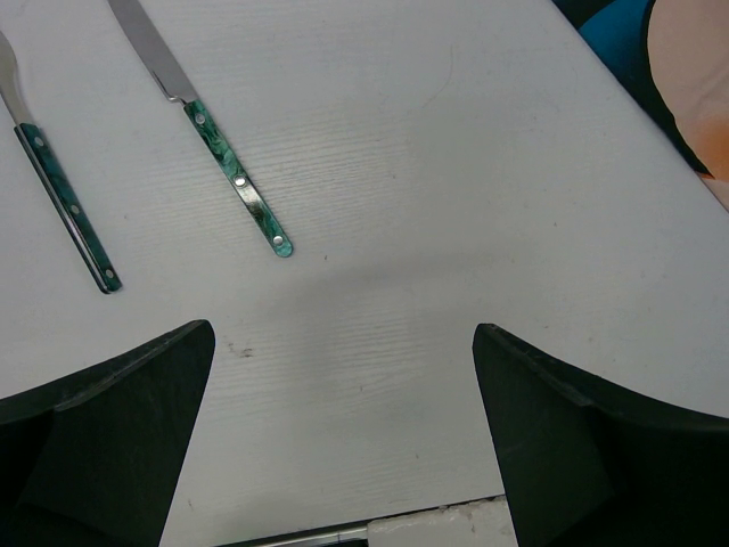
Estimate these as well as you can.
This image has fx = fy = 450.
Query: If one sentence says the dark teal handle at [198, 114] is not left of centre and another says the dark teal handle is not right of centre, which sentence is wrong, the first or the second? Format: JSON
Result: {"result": "the first"}
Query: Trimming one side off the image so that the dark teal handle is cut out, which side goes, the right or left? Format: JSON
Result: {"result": "left"}
